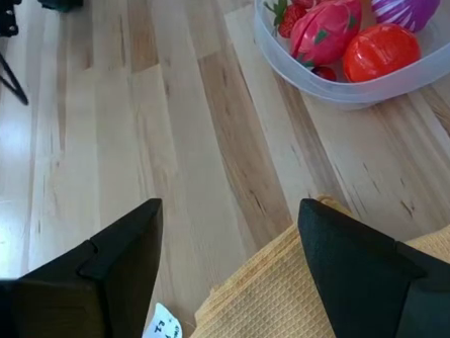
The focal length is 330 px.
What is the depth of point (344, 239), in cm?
7.9
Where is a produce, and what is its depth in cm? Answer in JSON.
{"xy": [383, 49], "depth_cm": 25.6}
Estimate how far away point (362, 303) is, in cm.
7.2
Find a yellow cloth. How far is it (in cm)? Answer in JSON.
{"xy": [264, 304], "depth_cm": 21.4}
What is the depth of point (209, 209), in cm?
29.6
